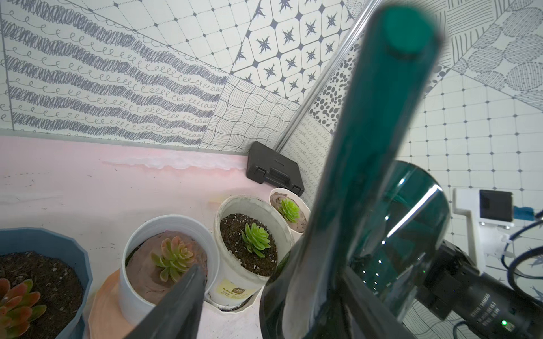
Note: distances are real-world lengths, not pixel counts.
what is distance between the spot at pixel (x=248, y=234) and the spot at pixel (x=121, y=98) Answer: around 441 mm
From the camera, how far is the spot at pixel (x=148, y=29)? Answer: around 412 mm
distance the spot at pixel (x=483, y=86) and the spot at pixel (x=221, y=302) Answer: around 780 mm
